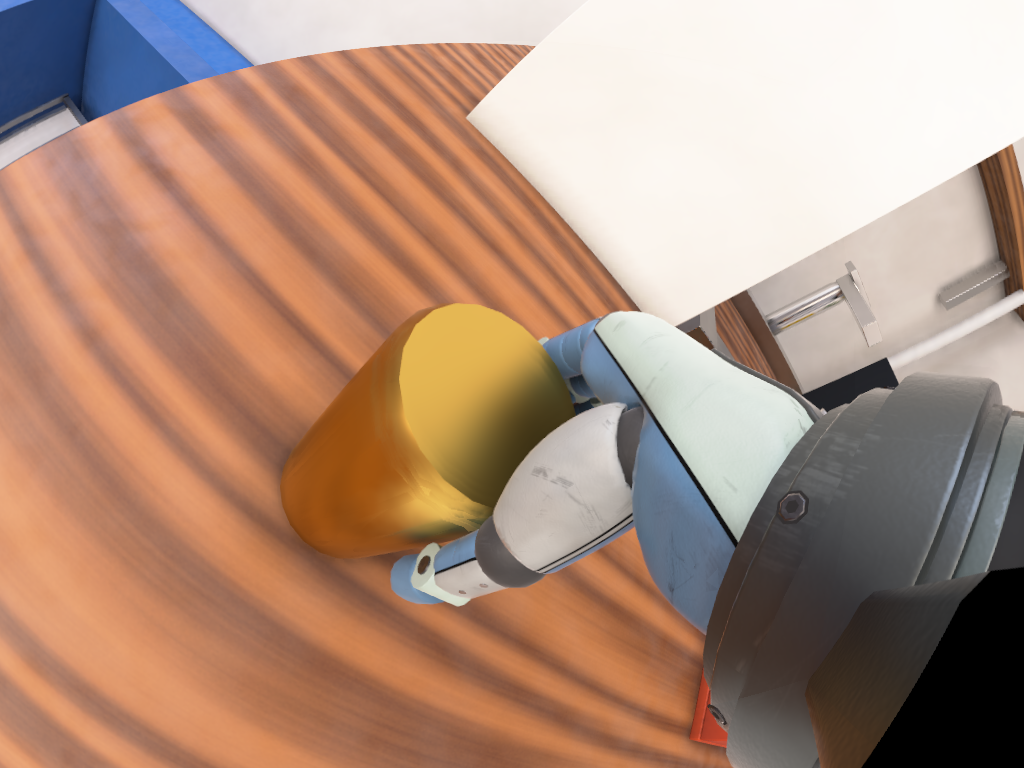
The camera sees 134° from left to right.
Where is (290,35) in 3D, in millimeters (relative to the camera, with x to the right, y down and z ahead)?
(-877, -1379, 1178)

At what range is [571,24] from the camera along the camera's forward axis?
0.327 meters

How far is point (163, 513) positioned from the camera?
0.448ft

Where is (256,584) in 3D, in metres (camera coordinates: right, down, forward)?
(-0.111, 0.087, 0.153)

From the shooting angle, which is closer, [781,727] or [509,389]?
[781,727]

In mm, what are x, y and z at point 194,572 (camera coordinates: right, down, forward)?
(-133, 79, 136)

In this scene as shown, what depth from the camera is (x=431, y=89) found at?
40.9cm

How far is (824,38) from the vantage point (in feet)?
0.798

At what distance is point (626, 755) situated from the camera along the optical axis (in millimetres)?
241

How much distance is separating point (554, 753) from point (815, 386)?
179.2 cm

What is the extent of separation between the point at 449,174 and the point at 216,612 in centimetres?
37.2

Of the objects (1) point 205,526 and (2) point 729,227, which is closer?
(1) point 205,526

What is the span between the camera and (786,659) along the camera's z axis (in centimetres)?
2.9

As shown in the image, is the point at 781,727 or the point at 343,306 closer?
the point at 781,727

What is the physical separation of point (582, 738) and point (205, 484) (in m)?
0.278

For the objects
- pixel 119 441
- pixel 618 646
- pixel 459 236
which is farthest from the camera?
pixel 459 236

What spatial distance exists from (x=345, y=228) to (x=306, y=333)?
8.7 cm

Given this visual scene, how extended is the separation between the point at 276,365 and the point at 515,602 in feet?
0.628

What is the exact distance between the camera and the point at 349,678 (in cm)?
16.1

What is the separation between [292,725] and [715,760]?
0.438 metres

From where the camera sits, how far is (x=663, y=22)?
0.977ft

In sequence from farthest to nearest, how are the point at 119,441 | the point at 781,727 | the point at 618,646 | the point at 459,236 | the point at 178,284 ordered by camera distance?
the point at 459,236, the point at 618,646, the point at 178,284, the point at 119,441, the point at 781,727

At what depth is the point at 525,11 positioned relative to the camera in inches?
38.77
